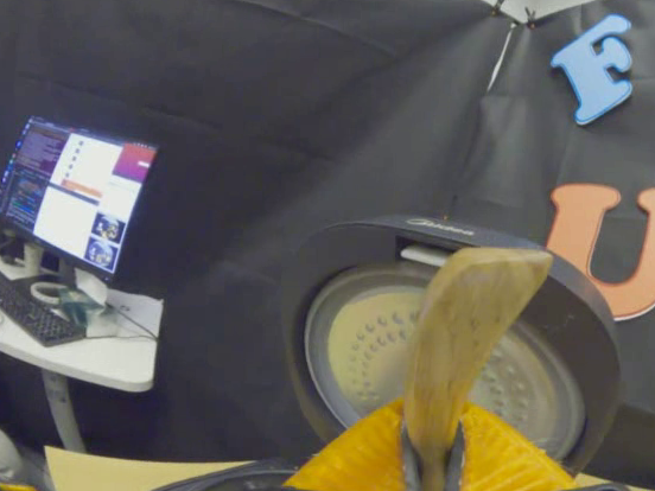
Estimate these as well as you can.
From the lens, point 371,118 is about 1041 mm away.
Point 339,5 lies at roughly 996 mm from the camera.
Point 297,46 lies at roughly 996 mm from the camera.
